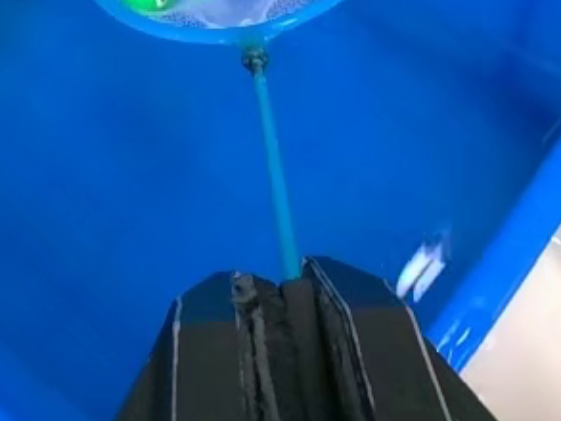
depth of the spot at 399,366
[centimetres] approximately 6.7 centimetres
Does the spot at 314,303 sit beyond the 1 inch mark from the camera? yep
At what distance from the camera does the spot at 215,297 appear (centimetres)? approximately 7.6 centimetres
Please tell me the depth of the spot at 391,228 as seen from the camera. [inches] approximately 8.8 inches
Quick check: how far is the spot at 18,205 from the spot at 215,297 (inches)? approximately 7.1 inches
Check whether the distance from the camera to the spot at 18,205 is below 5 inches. nope
